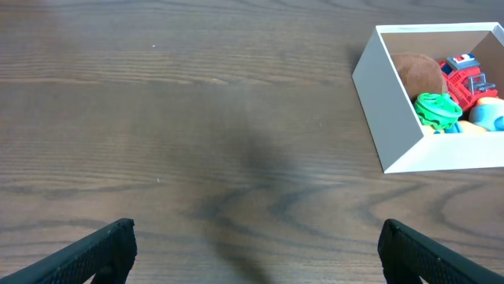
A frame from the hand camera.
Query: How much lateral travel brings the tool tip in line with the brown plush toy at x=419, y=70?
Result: 22.1 centimetres to the right
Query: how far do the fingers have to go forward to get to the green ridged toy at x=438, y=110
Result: roughly 21.9 centimetres
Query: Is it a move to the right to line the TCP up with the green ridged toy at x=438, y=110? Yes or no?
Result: yes
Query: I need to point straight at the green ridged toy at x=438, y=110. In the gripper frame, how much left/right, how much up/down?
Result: 22.1 centimetres to the right, then 2.8 centimetres down
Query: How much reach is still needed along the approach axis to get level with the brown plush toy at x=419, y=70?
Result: roughly 27.7 centimetres
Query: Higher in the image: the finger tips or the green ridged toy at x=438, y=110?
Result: the green ridged toy at x=438, y=110
